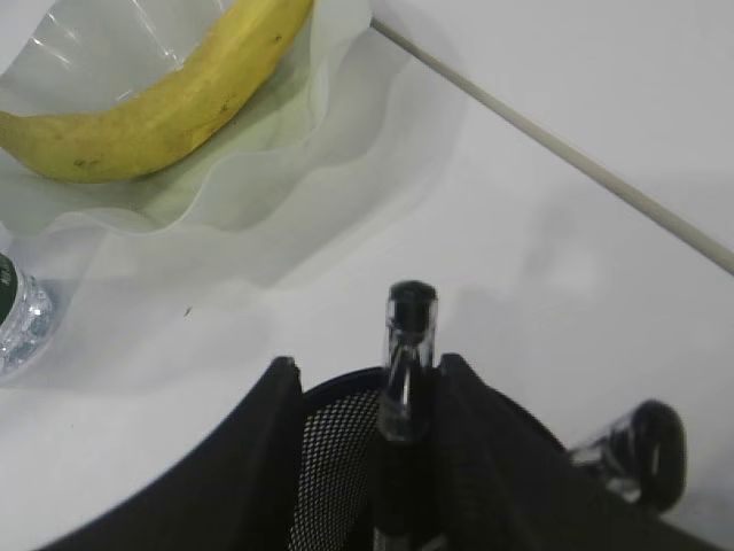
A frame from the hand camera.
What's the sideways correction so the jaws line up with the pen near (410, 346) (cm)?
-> right: 0.8 cm
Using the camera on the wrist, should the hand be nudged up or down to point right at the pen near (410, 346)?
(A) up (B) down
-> A
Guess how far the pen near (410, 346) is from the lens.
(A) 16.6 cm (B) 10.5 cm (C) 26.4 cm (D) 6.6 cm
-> B
